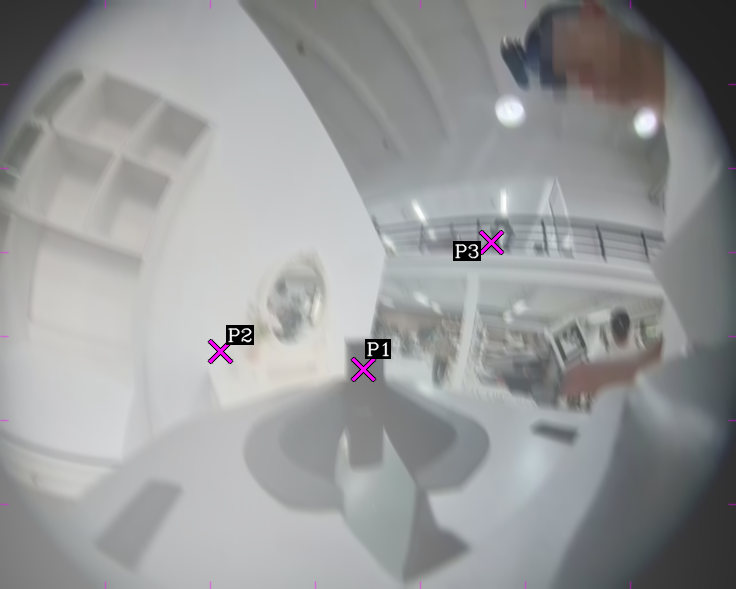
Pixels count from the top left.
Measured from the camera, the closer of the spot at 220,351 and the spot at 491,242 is the spot at 220,351.
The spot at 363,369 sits 0.09 m from the camera.
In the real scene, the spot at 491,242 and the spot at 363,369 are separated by 4.31 m, point to point.
